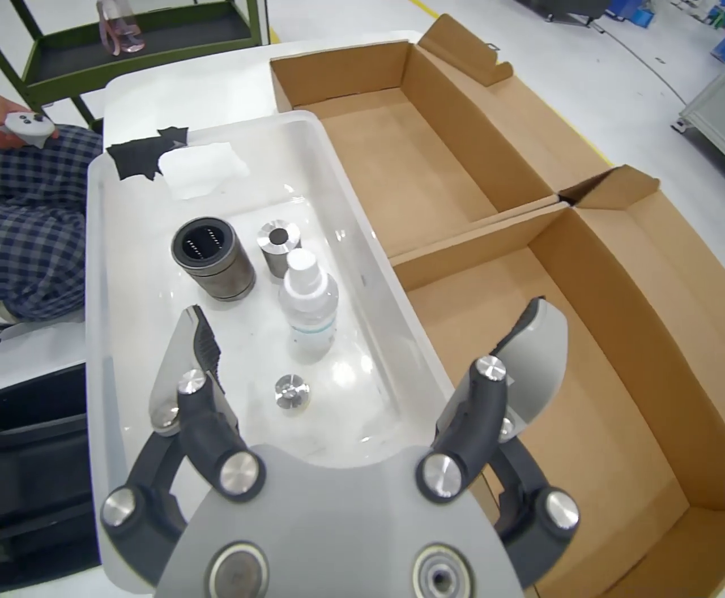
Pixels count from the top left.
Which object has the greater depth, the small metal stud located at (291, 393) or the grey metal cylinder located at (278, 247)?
The grey metal cylinder.

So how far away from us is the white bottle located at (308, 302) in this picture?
17.3cm.

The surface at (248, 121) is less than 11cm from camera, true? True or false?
False.

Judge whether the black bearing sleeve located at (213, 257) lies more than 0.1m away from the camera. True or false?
True.

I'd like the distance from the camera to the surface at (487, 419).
7.2cm.

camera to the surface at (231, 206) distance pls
30.3cm.

